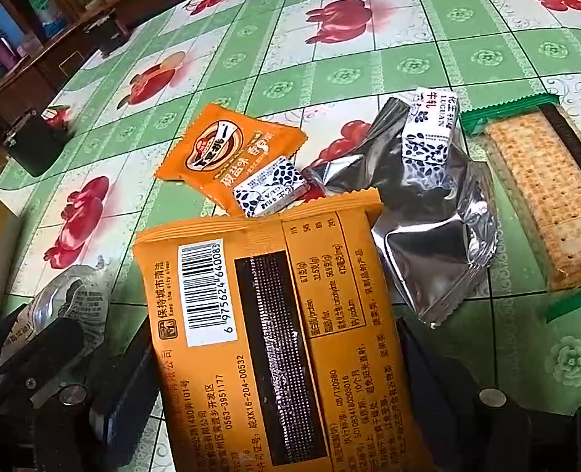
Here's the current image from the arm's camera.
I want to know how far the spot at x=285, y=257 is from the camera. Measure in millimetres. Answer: 108 millimetres
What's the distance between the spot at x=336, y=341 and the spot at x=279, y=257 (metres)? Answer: 0.029 metres
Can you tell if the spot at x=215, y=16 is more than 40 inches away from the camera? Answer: No
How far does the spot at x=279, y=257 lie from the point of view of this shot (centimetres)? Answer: 10.8 centimetres
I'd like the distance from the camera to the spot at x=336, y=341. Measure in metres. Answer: 0.100 metres
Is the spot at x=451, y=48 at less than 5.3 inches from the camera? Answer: No
